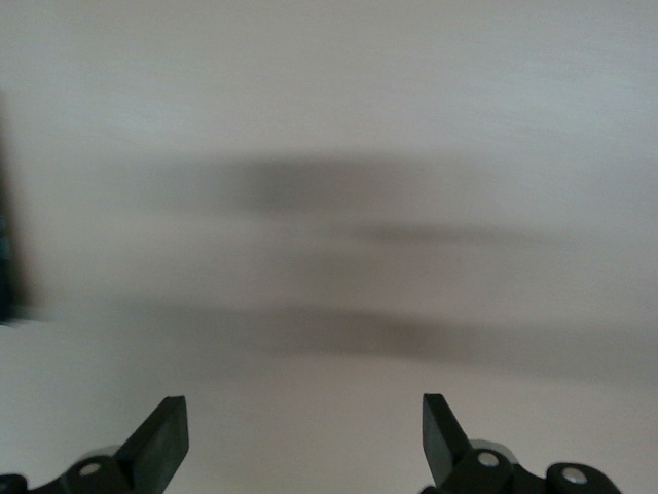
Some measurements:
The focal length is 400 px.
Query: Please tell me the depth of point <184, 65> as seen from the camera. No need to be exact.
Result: 22 centimetres
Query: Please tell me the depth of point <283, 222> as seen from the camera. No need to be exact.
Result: 23 centimetres
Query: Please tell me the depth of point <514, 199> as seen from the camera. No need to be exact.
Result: 20 centimetres
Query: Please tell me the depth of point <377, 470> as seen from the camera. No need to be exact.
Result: 26 centimetres
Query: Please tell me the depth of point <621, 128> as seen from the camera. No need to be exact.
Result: 19 centimetres
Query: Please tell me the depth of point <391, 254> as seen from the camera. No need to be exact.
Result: 22 centimetres
